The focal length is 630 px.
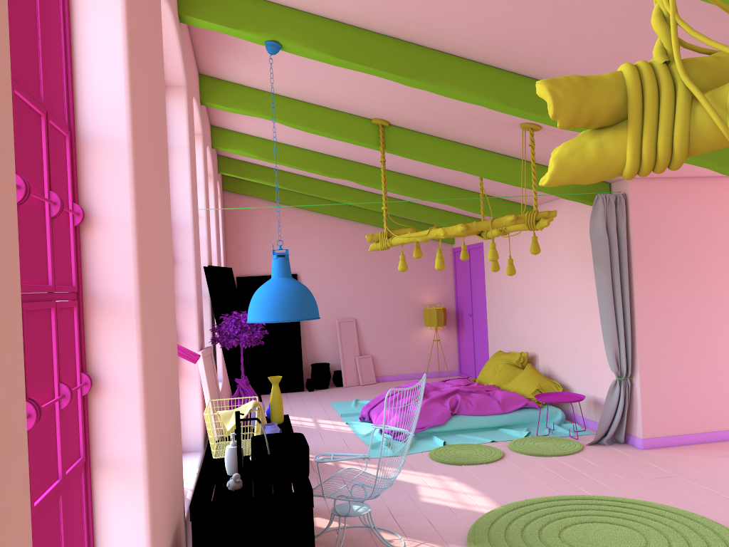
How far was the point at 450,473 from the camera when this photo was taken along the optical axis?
6.31m

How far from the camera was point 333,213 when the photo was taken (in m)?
12.2

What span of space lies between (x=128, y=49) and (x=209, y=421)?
2838mm

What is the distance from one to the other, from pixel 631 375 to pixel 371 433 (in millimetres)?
3199

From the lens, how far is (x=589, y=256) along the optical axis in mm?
7694

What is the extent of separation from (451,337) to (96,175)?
35.7 feet

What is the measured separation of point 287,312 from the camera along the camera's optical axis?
169 inches

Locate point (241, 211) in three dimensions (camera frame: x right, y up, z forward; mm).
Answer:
(-2336, 1310, 12010)

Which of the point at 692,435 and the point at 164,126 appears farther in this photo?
the point at 692,435

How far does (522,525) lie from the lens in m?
4.74

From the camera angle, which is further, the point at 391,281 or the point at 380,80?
the point at 391,281

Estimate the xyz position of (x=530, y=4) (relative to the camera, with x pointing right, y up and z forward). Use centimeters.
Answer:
(100, 167, 381)

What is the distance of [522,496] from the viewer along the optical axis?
5.52m

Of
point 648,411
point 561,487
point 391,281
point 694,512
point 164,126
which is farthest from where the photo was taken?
point 391,281

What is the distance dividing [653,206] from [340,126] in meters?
3.51

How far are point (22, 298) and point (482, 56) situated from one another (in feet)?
12.6

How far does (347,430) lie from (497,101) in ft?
16.7

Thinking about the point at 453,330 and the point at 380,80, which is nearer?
the point at 380,80

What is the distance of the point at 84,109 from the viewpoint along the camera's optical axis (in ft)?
7.50

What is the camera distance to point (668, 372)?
6876 millimetres

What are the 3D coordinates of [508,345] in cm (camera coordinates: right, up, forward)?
(233, -104, 1022)

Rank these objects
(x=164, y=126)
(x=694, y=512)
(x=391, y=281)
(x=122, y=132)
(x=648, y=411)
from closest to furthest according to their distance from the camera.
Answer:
(x=122, y=132) < (x=164, y=126) < (x=694, y=512) < (x=648, y=411) < (x=391, y=281)

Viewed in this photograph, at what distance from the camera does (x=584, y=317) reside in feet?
25.8
